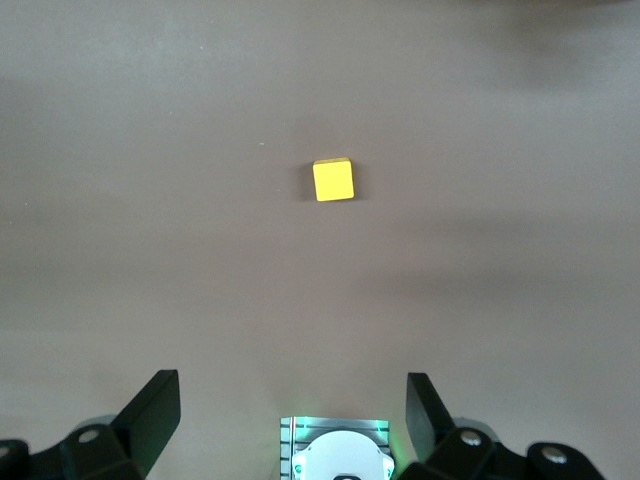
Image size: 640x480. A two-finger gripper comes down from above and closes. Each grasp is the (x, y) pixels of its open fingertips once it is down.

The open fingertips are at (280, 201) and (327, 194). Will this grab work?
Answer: No

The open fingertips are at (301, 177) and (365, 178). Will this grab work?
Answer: Yes

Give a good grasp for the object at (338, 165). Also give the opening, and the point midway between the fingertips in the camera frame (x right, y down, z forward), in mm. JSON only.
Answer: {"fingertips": [[308, 180], [357, 175]], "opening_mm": 69, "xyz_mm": [15, -89, 538]}

